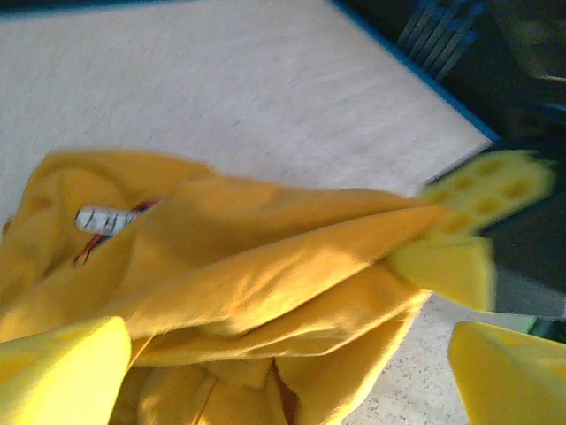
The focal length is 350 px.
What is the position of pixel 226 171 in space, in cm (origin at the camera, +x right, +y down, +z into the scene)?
(-6.6, -4.8, 40.7)

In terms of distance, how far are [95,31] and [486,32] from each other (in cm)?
61.8

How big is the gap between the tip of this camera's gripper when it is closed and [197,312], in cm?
4.9

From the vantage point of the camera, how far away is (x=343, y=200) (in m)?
0.15

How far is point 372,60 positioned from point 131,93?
434 millimetres

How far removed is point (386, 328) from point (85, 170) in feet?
0.84

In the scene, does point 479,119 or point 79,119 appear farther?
point 479,119

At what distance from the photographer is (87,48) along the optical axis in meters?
0.46

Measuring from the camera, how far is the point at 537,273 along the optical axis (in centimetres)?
11.7

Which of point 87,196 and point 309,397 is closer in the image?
point 309,397

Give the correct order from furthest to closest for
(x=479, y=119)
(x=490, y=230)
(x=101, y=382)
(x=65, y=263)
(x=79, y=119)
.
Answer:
(x=479, y=119), (x=79, y=119), (x=65, y=263), (x=490, y=230), (x=101, y=382)

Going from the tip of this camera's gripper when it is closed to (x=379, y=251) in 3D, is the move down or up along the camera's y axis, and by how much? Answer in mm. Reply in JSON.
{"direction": "up", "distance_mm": 19}

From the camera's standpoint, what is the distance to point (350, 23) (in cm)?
69.7

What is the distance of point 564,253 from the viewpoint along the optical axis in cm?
11.3

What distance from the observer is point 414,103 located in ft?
1.96

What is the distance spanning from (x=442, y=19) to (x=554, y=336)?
542 millimetres

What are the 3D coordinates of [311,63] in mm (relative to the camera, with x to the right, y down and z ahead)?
(49, -251, 580)

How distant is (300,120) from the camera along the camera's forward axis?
0.49m

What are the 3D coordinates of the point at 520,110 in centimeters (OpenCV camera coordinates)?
(11.0, -4.7, 15.8)

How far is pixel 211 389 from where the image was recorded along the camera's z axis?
23.8 centimetres

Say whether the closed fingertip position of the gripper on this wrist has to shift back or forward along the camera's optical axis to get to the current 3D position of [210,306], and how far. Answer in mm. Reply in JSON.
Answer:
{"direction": "forward", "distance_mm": 35}

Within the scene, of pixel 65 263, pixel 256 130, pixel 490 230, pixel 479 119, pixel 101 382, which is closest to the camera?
pixel 101 382

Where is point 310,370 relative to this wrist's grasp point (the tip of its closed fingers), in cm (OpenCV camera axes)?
(1.6, 6.2, 11.5)

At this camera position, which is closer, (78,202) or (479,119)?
(78,202)

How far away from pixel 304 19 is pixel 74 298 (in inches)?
25.09

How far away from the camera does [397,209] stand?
0.453 ft

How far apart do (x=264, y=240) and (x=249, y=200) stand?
0.02 meters
